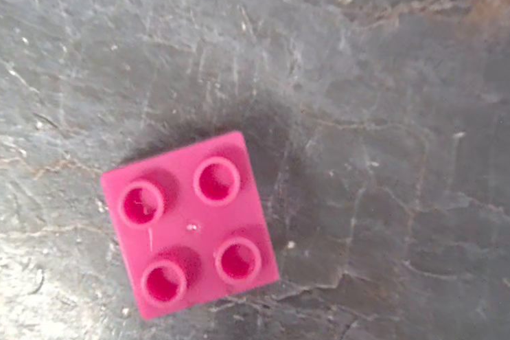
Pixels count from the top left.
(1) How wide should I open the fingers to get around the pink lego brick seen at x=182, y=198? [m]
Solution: 0.031
